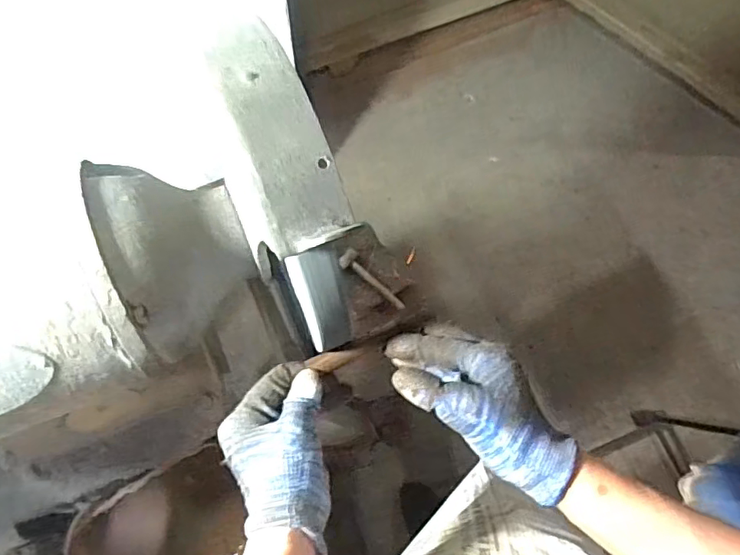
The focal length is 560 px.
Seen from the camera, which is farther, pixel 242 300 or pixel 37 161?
pixel 37 161

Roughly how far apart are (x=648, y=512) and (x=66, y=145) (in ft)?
3.75

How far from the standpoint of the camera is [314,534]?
0.36 meters

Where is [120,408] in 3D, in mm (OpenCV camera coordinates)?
(-230, 121, 511)

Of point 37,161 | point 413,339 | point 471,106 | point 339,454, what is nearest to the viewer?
point 413,339

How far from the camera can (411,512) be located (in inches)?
48.47

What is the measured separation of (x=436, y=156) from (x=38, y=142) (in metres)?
0.92

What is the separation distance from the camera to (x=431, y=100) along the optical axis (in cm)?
160.8

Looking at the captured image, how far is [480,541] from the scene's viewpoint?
45.2cm

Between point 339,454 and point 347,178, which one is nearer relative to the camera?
point 339,454

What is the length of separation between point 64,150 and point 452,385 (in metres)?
1.02

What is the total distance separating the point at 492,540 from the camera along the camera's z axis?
45.3cm

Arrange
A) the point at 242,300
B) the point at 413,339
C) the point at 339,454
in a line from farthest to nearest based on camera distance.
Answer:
the point at 339,454 > the point at 242,300 > the point at 413,339

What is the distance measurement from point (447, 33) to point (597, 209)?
692 mm

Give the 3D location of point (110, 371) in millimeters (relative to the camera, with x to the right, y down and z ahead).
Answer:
(-165, 60, 353)

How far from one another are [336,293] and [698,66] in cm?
164.5

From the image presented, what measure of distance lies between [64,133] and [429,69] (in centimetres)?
100.9

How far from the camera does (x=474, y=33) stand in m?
1.64

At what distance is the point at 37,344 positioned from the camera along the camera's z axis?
32.3cm

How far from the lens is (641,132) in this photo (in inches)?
62.35

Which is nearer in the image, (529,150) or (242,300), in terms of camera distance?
(242,300)

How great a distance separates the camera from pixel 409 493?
1240mm

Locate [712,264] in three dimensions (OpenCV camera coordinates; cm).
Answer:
(90.3, -3.5, 146.6)
